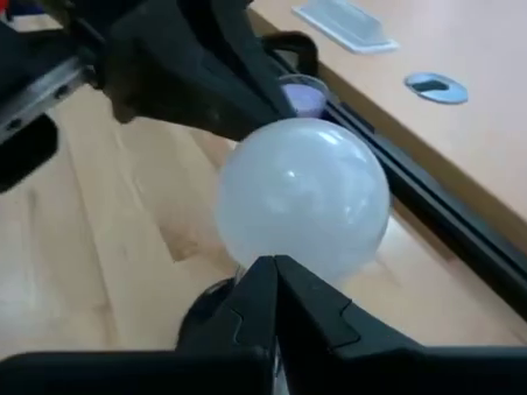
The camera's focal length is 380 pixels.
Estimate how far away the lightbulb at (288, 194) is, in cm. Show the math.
Real size ≈ 6.3 cm
Endpoints: (219, 181), (389, 213)
Size in the image = √((389 - 219)² + (213 - 181)²) = 173 px
Depth = focal length · real size / size in the image = 380 · 6.3 / 173 = 13.8 cm
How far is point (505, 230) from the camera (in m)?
0.310
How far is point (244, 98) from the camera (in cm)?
15.0
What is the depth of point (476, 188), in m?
0.329
